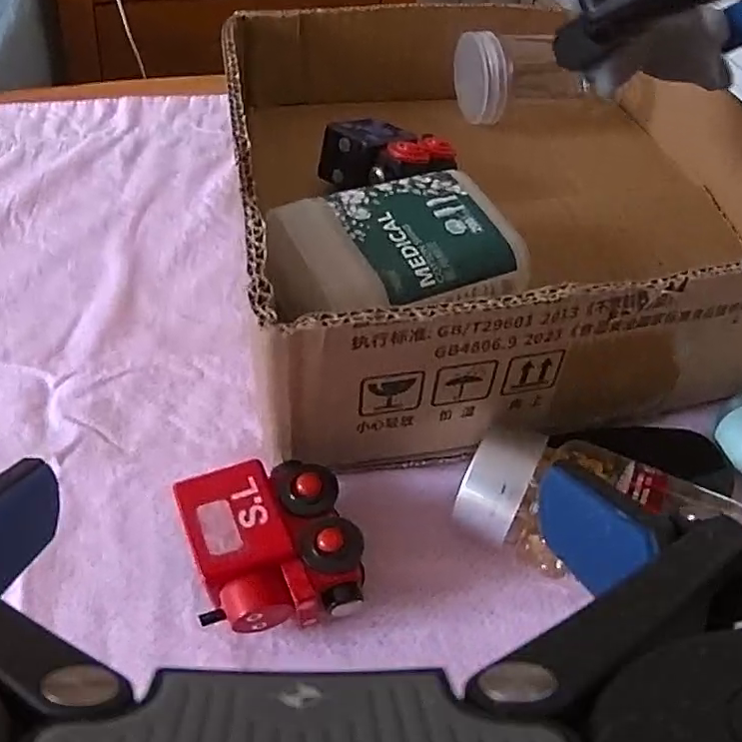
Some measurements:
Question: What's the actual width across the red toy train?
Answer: 47 millimeters

